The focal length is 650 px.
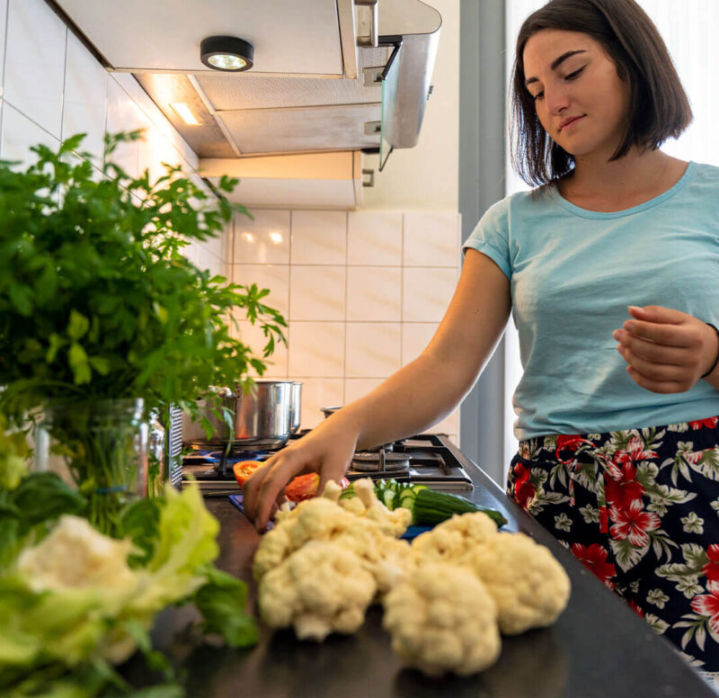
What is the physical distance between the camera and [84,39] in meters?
1.29

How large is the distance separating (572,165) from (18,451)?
970 mm

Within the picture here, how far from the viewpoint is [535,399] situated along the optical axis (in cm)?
97

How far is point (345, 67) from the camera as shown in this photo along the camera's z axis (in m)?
1.39

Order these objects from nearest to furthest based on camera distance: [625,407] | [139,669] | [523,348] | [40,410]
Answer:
[139,669] → [40,410] → [625,407] → [523,348]

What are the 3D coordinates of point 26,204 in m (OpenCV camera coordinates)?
(-0.21, -0.09, 0.42)

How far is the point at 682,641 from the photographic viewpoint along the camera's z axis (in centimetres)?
77

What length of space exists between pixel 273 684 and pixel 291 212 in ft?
7.66

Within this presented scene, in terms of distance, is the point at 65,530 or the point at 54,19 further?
the point at 54,19

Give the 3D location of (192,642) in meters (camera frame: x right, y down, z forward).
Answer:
(-0.11, 0.19, 0.41)

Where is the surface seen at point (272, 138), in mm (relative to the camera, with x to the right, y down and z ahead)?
(-274, -667, 2047)

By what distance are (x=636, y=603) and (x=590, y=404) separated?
0.26m

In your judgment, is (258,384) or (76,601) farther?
(258,384)

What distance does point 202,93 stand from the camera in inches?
65.8

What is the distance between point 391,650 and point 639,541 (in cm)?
52

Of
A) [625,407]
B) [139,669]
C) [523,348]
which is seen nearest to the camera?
[139,669]

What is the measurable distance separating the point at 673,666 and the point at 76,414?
16.1 inches

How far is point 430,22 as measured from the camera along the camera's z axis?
134cm

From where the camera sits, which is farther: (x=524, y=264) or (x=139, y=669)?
(x=524, y=264)

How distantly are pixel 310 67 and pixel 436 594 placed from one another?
1302mm

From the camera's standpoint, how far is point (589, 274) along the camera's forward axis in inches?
36.4

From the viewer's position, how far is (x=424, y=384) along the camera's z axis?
2.93 feet

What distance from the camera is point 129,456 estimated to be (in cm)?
46
